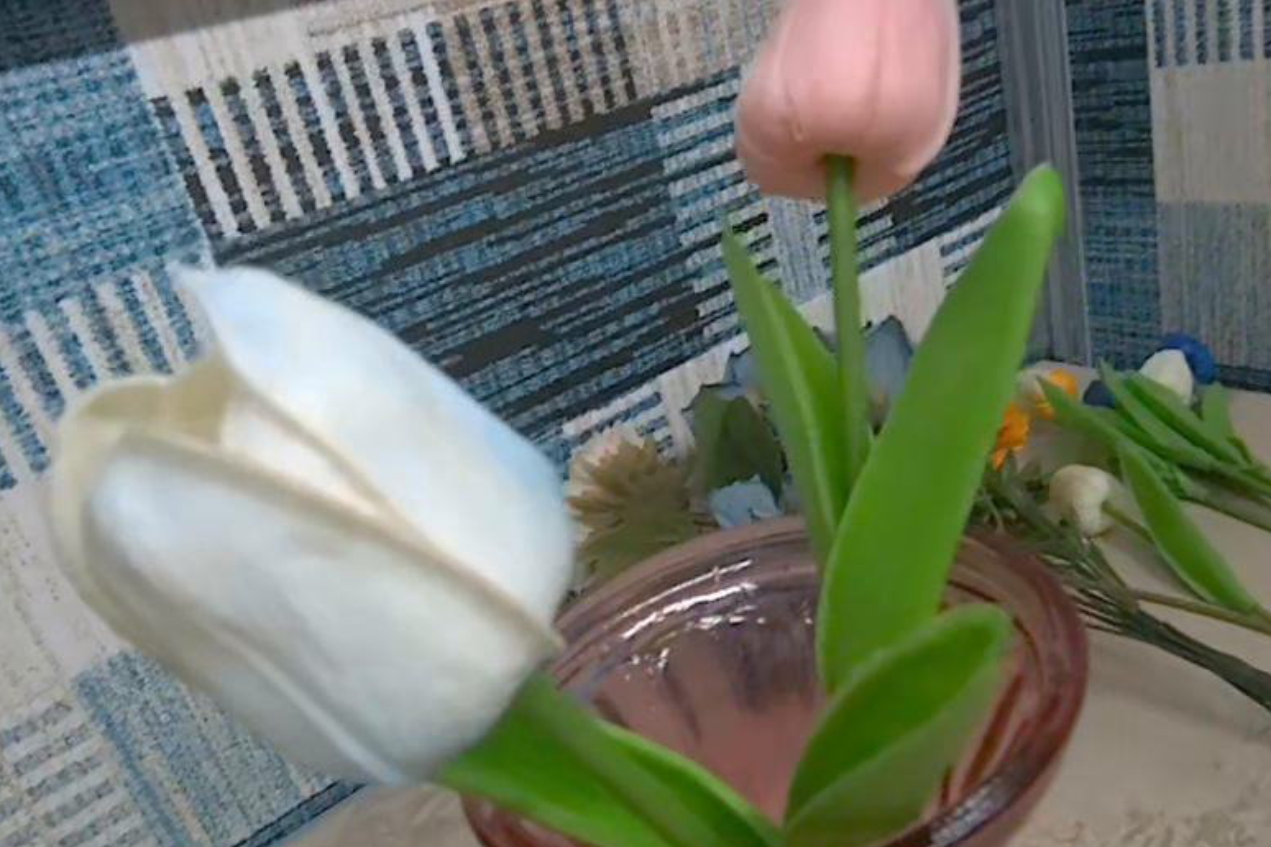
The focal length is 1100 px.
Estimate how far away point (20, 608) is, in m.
0.47
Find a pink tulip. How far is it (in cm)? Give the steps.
Location: (853, 74)
Edges: (755, 58), (959, 69)
Size in the image = √((959 - 755)² + (69 - 58)²) = 204 px
Actual size ≈ 3.3 cm
Distance from the camera = focal length × actual size / size in the image = 1100 × 3.3 / 204 = 17.8 cm
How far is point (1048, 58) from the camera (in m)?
0.78
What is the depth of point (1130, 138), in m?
0.78
